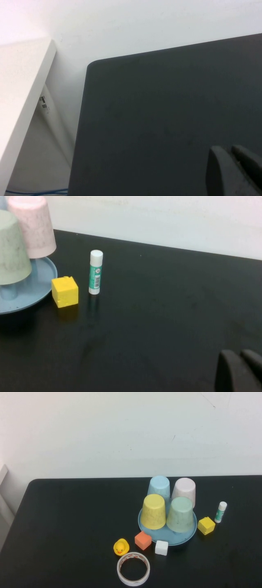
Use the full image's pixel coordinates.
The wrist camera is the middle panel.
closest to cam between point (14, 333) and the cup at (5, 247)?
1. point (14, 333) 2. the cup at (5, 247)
2.
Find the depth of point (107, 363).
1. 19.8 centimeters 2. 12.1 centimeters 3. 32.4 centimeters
3.
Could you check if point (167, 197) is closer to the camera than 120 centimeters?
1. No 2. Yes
2.
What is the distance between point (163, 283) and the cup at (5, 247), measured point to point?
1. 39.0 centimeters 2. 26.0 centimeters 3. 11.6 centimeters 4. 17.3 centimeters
2.
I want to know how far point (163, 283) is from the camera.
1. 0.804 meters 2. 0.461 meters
2.
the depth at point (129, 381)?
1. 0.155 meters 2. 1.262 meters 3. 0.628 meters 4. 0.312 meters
4.
